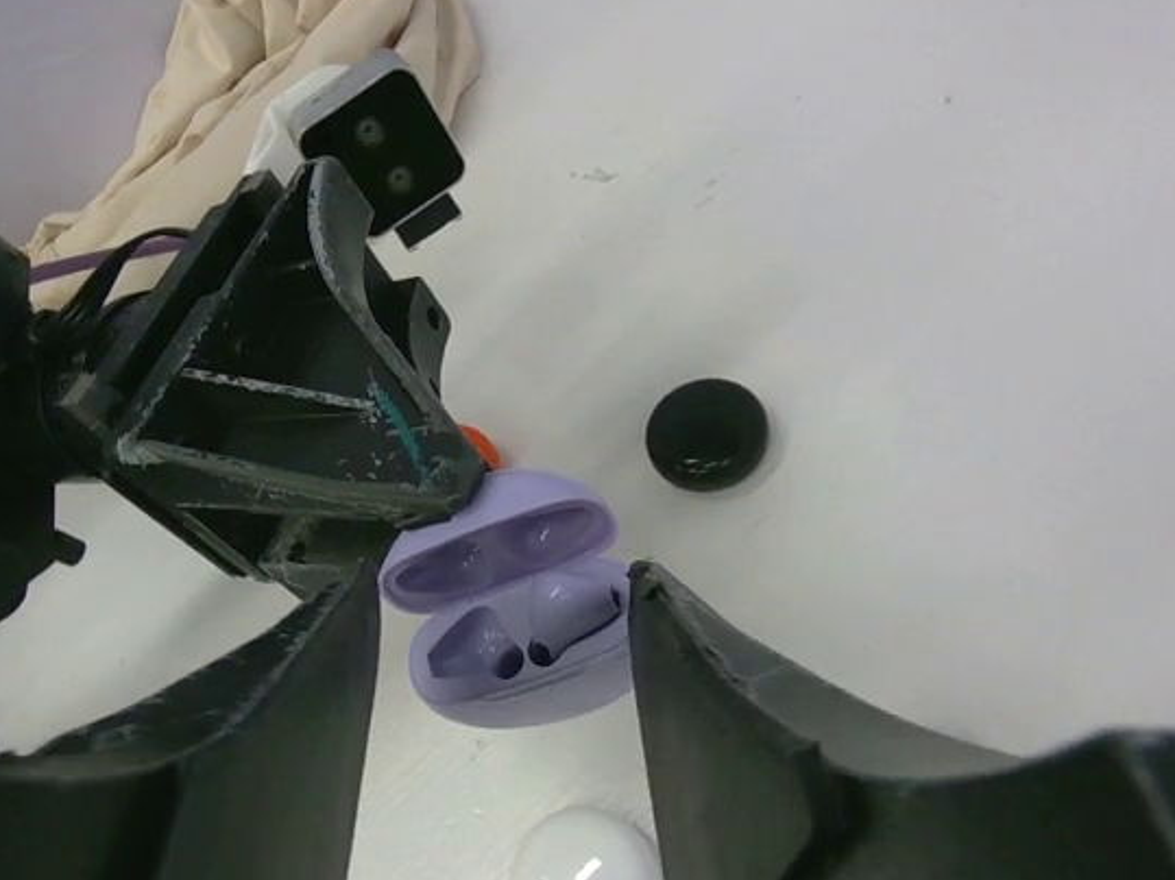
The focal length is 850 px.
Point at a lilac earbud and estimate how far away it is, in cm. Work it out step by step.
Location: (574, 604)
Opposite edges: (529, 617), (614, 621)
Span in pixels = √((614 - 529)² + (621 - 617)²) = 85 px
True span ≈ 1.6 cm
Depth = focal length · true span / span in pixels = 850 · 1.6 / 85 = 16.0 cm
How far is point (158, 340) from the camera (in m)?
0.20
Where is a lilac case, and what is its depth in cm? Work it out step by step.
Location: (522, 643)
Opposite edges: (419, 632), (624, 564)
Span in pixels = √((624 - 419)² + (632 - 564)²) = 216 px
True span ≈ 4.1 cm
Depth = focal length · true span / span in pixels = 850 · 4.1 / 216 = 16.1 cm
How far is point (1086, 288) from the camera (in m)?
0.32
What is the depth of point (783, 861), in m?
0.07
